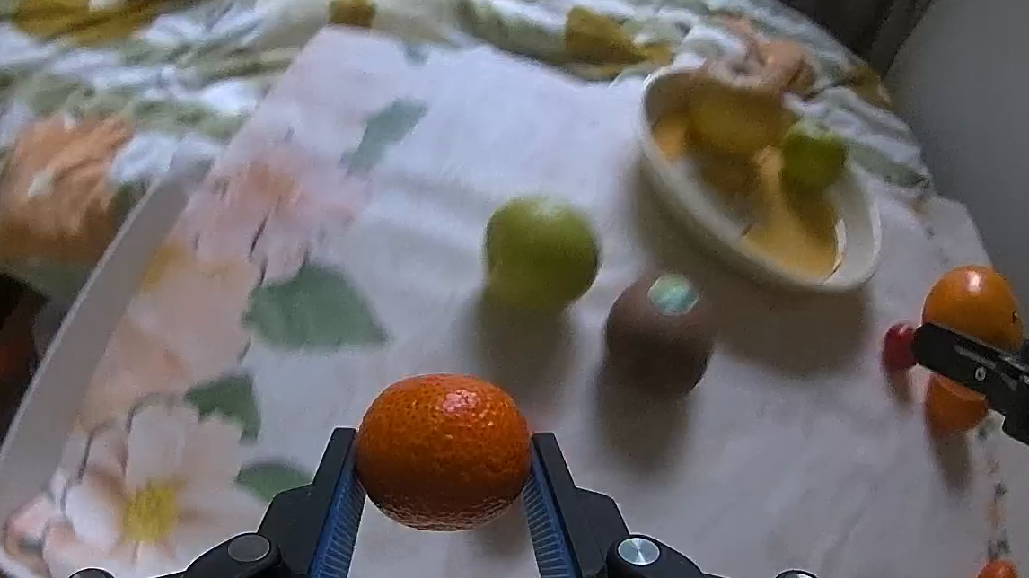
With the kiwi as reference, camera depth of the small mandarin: closer.
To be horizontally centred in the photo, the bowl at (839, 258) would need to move left.
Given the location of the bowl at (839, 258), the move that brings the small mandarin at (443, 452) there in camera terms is 27cm right, 6cm up and 21cm forward.
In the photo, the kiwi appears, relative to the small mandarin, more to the right.
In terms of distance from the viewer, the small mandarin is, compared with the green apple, closer.
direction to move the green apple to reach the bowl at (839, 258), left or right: right
